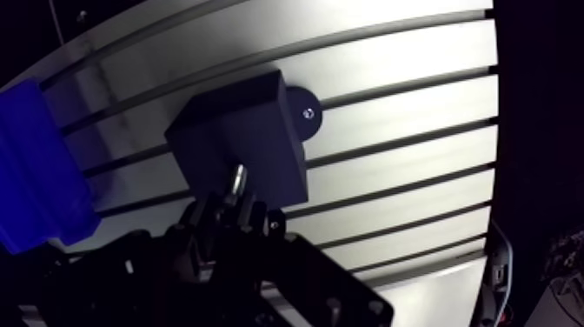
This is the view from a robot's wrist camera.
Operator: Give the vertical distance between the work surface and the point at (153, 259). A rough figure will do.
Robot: 17 cm.
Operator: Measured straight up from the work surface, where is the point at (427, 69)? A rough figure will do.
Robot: 0 cm.
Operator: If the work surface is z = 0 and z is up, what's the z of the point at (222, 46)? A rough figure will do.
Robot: 0 cm.
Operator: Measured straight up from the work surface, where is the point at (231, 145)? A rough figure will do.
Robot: 7 cm.
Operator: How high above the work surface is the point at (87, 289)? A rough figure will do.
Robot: 19 cm.
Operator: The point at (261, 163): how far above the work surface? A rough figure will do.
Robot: 7 cm.
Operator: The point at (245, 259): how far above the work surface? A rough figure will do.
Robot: 17 cm.
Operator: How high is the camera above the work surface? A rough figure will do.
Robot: 25 cm.
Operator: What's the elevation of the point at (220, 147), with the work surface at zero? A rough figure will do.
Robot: 7 cm.
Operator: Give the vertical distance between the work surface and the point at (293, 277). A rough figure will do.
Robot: 17 cm.
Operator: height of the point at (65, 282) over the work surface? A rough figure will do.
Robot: 19 cm.
